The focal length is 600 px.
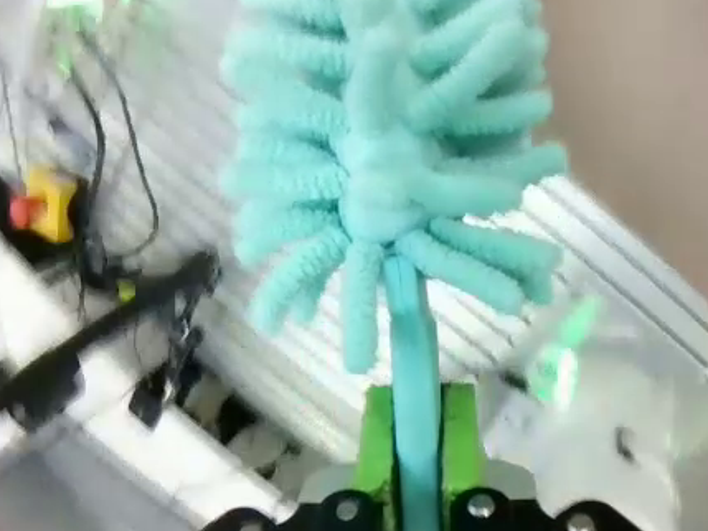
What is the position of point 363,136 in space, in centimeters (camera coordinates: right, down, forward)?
(0.2, -2.3, 10.4)

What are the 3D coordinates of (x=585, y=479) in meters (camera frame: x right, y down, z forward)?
(0.180, 0.168, 0.423)

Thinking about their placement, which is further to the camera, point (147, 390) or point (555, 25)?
point (147, 390)

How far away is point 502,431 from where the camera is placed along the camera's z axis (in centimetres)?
63.5

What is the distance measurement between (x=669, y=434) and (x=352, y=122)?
1.629 feet

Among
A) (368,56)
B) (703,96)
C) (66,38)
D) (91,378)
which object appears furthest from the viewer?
(91,378)

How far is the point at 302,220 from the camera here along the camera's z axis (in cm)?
11.9

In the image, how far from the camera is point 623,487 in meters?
0.392

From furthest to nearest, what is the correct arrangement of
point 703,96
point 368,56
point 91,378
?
point 91,378
point 703,96
point 368,56

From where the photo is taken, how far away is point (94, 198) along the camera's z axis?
750 mm

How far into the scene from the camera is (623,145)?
37.4cm

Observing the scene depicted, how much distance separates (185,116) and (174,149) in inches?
1.79

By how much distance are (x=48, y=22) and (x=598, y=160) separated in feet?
1.984

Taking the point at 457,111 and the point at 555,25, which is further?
the point at 555,25

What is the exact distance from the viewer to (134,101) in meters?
0.687

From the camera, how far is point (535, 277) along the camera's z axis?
4.26 inches

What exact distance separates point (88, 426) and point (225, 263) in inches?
13.14

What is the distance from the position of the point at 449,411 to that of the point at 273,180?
0.062 metres

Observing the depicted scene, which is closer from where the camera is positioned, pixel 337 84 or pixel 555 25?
pixel 337 84

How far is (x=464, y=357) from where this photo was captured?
2.115 feet

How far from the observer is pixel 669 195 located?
0.372 meters

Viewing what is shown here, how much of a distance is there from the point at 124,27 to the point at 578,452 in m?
0.677

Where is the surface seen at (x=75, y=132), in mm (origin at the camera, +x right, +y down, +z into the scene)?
(-374, -177, 727)
